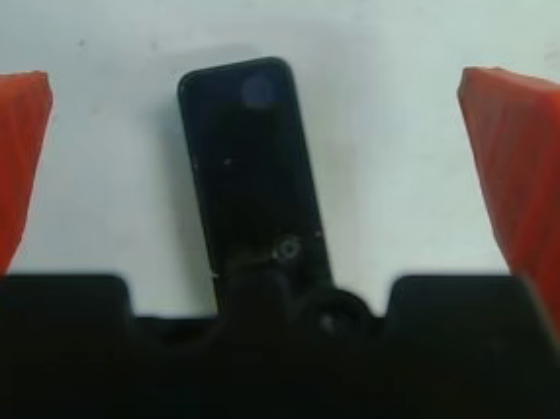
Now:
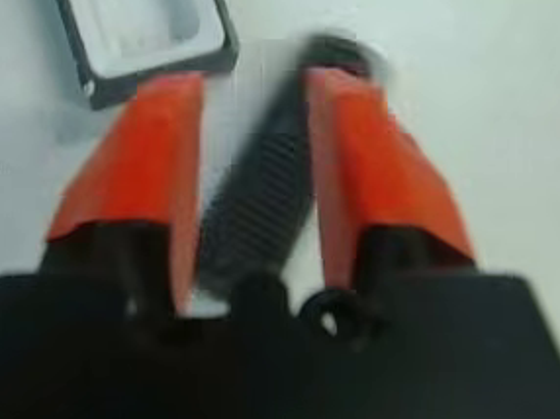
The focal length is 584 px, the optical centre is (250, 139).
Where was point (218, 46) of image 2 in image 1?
out of view
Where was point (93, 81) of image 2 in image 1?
out of view
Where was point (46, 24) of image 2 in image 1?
out of view
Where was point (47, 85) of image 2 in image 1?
out of view
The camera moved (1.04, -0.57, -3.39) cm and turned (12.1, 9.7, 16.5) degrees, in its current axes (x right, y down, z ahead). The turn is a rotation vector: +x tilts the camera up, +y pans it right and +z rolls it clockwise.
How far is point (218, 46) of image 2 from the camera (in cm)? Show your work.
In image 1: out of view, so can't triangulate
Depth ≈ 17.9 cm
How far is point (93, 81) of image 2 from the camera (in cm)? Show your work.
In image 1: out of view, so can't triangulate
Depth ≈ 17.0 cm
